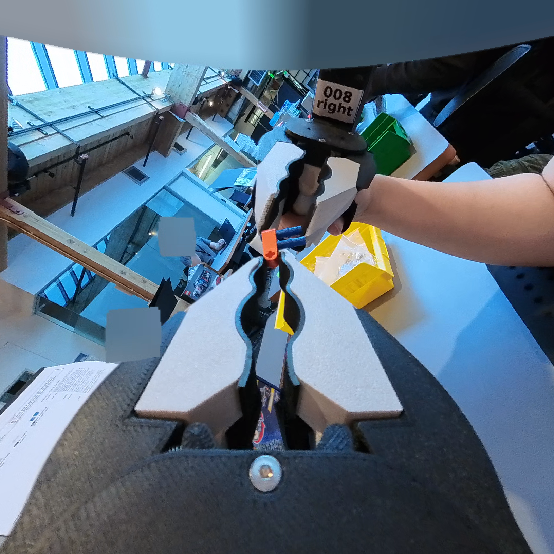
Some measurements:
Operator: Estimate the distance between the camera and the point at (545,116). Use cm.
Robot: 79.8 cm
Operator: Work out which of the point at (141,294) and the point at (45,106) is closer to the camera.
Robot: The point at (141,294)
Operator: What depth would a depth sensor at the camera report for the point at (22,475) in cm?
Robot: 41.5 cm
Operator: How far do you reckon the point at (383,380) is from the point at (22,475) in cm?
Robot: 61.4 cm
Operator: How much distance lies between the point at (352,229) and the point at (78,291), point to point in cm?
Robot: 476.4 cm
